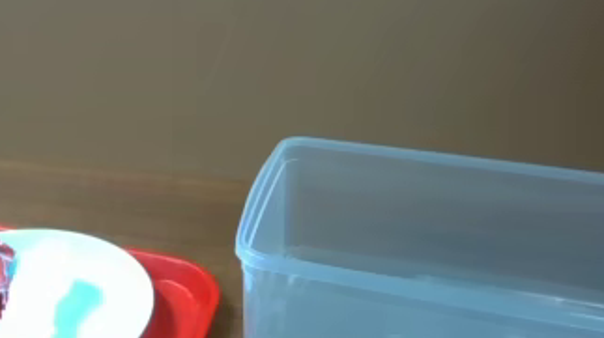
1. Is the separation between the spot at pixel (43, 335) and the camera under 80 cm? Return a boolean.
True
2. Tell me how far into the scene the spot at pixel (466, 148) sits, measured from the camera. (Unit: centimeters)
62.4 cm
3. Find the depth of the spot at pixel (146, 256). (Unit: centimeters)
44.8 cm
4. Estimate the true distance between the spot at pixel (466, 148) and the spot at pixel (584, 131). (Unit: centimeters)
10.3 cm
